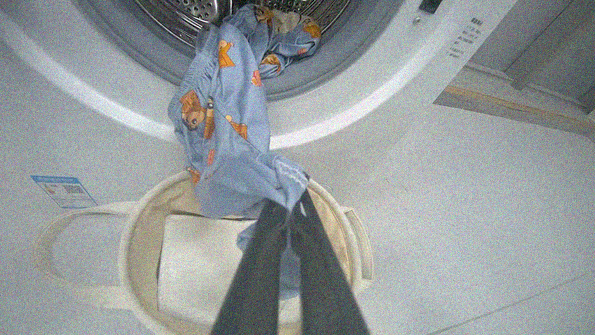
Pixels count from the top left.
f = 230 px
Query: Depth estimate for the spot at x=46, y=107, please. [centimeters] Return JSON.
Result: {"answer_cm": 24.3}
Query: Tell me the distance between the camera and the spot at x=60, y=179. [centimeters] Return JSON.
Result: {"answer_cm": 32.8}
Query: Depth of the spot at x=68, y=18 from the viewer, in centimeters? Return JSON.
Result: {"answer_cm": 19.8}
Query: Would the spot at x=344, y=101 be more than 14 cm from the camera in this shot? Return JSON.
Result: {"answer": true}
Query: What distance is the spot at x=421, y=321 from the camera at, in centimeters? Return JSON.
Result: {"answer_cm": 51.1}
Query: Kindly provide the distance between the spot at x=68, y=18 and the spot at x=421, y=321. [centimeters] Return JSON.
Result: {"answer_cm": 76.8}
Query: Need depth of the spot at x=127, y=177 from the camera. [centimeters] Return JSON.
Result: {"answer_cm": 35.0}
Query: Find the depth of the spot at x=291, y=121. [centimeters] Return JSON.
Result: {"answer_cm": 35.1}
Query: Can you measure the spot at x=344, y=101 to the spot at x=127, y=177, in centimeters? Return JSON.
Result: {"answer_cm": 35.0}
